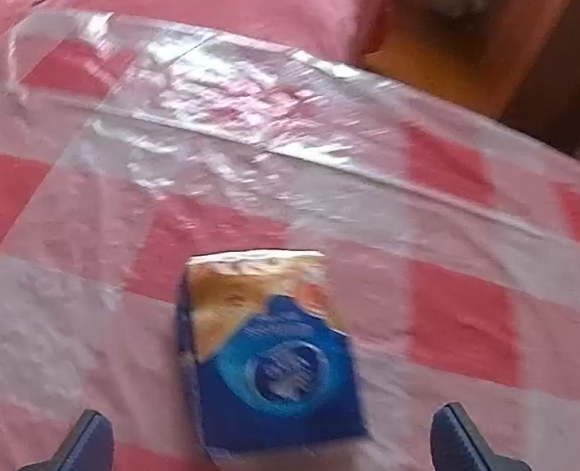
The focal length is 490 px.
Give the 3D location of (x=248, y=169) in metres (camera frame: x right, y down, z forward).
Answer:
(-0.020, -0.032, 0.234)

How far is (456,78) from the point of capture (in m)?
1.733

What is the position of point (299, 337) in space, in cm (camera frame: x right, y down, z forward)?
(0.3, 3.4, 16.2)

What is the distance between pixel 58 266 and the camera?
17.5 centimetres

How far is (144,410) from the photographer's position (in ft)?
0.484

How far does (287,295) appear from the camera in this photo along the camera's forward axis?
0.172 meters

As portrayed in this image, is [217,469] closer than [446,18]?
Yes

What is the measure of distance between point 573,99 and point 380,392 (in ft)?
4.968

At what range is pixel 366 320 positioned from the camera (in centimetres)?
19.3

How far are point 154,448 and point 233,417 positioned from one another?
0.092 feet

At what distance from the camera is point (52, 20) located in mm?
296

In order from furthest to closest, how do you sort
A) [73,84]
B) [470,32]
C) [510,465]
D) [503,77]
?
[470,32], [503,77], [73,84], [510,465]

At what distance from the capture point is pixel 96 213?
196 millimetres

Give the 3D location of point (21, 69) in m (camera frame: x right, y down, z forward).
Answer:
(-0.160, -0.105, 0.251)

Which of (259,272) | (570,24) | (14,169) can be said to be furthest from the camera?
(570,24)

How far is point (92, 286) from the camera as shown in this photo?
0.173 meters

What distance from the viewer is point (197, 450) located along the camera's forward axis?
0.469 ft

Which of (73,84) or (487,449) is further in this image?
(73,84)

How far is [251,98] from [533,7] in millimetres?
1532

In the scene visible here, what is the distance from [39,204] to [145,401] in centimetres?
10.1

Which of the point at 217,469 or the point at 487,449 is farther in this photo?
the point at 217,469

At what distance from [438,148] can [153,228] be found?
0.181 m

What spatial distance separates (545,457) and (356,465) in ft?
0.287
